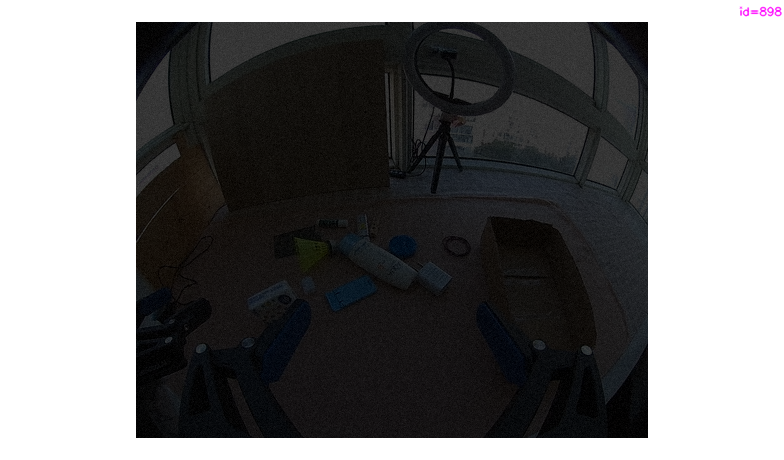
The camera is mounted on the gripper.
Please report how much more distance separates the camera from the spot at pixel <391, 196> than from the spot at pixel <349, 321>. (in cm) approximately 21.7 centimetres
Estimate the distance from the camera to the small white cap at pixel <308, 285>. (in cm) approximately 30.1 centimetres
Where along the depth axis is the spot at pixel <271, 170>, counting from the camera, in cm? approximately 44.6 centimetres
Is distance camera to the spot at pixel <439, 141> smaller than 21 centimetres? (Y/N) N
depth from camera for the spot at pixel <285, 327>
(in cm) approximately 7.5 centimetres
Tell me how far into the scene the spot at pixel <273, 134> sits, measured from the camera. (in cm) approximately 38.7 centimetres
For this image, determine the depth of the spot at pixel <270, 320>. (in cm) approximately 25.3 centimetres
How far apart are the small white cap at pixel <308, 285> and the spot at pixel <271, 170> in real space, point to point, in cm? approximately 36.8 centimetres
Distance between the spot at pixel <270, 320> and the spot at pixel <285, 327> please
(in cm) approximately 24.2 centimetres
